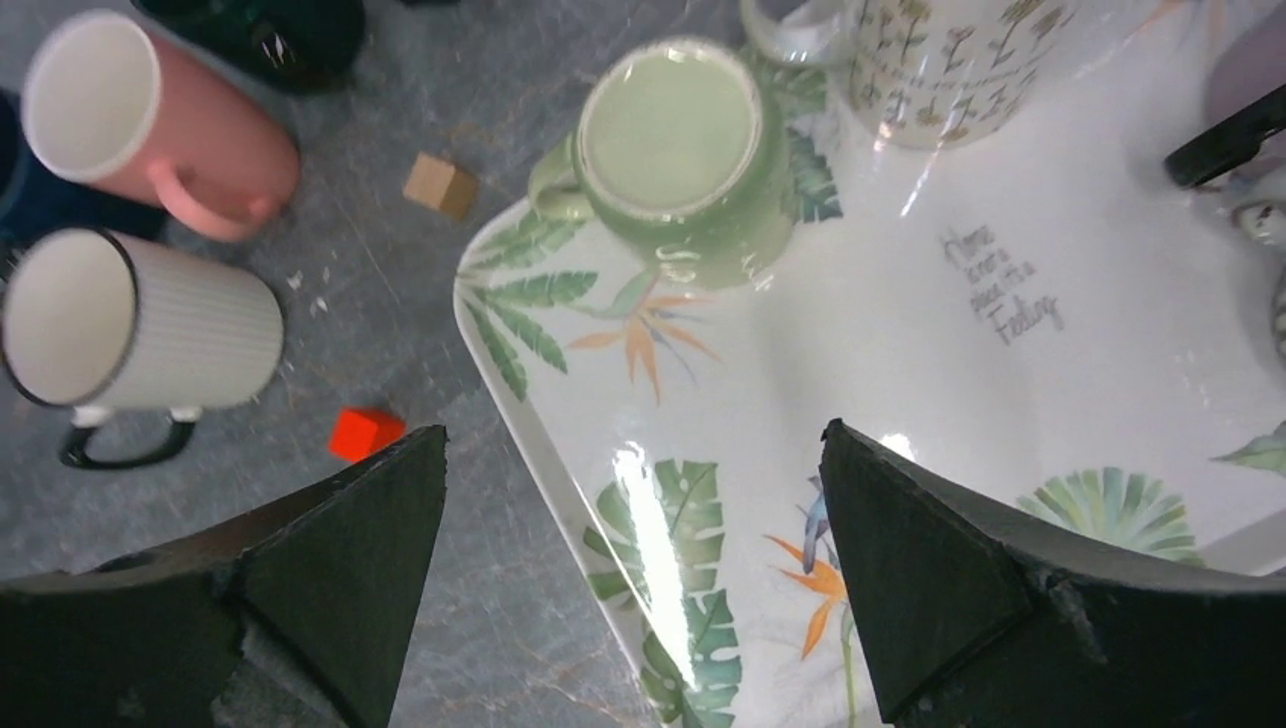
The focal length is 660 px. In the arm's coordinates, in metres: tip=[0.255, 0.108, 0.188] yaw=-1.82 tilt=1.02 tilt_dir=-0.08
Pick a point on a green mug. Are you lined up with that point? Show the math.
Green mug: pixel (668, 166)
Where the gripper would land, going straight down: (731, 438)
Offset right in the image ≈ -0.011 m
Offset up in the image ≈ 0.101 m
Image right, in the arm's axes = (cos(yaw), sin(yaw)) = (cos(-1.82), sin(-1.82)) = (-0.247, -0.969)
Image up, in the arm's axes = (-sin(yaw), cos(yaw)) = (0.969, -0.247)
Move = offset right × image right + offset up × image up = -0.011 × (-0.247, -0.969) + 0.101 × (0.969, -0.247) = (0.101, -0.014) m
Target = tip + move = (0.255, 0.108) + (0.101, -0.014) = (0.356, 0.094) m
Distance to move = √(0.101² + (-0.014)²) = 0.102 m
Lined up (within 0.02 m)? 0.102 ≥ 0.02, so no
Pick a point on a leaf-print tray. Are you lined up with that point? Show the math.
Leaf-print tray: pixel (1006, 310)
Where the gripper would land, going straight down: (731, 438)
Offset right in the image ≈ 0.124 m
Offset up in the image ≈ 0.057 m
Image right, in the arm's axes = (cos(yaw), sin(yaw)) = (cos(-1.82), sin(-1.82)) = (-0.247, -0.969)
Image up, in the arm's axes = (-sin(yaw), cos(yaw)) = (0.969, -0.247)
Move = offset right × image right + offset up × image up = 0.124 × (-0.247, -0.969) + 0.057 × (0.969, -0.247) = (0.025, -0.134) m
Target = tip + move = (0.255, 0.108) + (0.025, -0.134) = (0.280, -0.026) m
Distance to move = √(0.025² + (-0.134)²) = 0.136 m
Lined up (within 0.02 m)? 0.136 ≥ 0.02, so no
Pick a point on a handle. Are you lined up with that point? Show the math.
Handle: pixel (91, 416)
Where the gripper would land, going straight down: (731, 438)
Offset right in the image ≈ -0.301 m
Offset up in the image ≈ 0.009 m
Image right, in the arm's axes = (cos(yaw), sin(yaw)) = (cos(-1.82), sin(-1.82)) = (-0.247, -0.969)
Image up, in the arm's axes = (-sin(yaw), cos(yaw)) = (0.969, -0.247)
Move = offset right × image right + offset up × image up = -0.301 × (-0.247, -0.969) + 0.009 × (0.969, -0.247) = (0.083, 0.289) m
Target = tip + move = (0.255, 0.108) + (0.083, 0.289) = (0.338, 0.397) m
Distance to move = √(0.083² + 0.289²) = 0.301 m
Lined up (within 0.02 m)? 0.301 ≥ 0.02, so no
